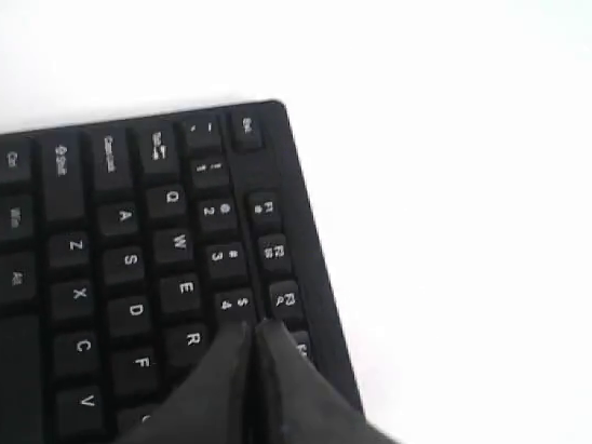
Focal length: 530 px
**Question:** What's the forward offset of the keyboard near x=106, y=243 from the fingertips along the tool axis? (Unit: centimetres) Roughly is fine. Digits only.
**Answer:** 9

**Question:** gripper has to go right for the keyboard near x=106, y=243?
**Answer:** no

